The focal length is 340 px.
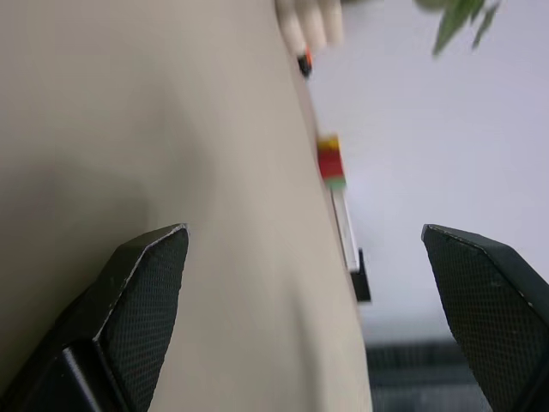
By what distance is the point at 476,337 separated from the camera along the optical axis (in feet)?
0.243

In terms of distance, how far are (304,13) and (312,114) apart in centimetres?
22.8

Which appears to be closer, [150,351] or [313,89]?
[150,351]

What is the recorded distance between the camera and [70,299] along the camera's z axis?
0.217 feet

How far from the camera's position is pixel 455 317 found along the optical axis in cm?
8.3

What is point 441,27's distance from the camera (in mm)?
412

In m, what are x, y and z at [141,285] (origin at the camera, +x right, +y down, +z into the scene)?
(-0.026, 0.016, 0.067)

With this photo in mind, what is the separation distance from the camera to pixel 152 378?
71 mm

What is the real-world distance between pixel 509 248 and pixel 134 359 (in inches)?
3.18

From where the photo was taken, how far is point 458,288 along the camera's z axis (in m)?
0.082

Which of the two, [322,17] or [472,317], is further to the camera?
[322,17]

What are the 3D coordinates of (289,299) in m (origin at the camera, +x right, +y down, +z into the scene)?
(0.010, 0.058, 0.212)

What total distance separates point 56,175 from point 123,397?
45 millimetres

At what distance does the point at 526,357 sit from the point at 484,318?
1.2cm

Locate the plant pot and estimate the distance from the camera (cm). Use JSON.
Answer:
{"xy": [310, 19], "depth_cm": 42.5}

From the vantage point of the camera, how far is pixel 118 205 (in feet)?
0.277

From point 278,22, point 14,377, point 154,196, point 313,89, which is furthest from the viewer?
point 313,89

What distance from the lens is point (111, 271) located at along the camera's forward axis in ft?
0.216
